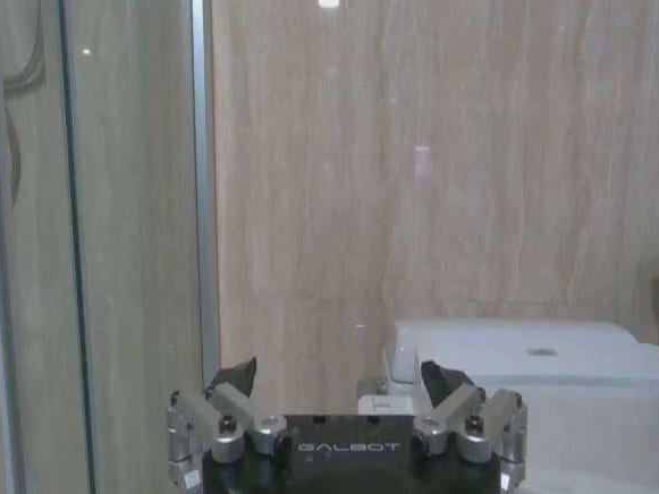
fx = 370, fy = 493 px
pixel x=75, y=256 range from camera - 0.41 m.
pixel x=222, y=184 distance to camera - 0.77 m.
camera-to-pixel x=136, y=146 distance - 0.54 m.
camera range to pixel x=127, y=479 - 0.57 m.
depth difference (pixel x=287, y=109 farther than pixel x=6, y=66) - 0.43 m.
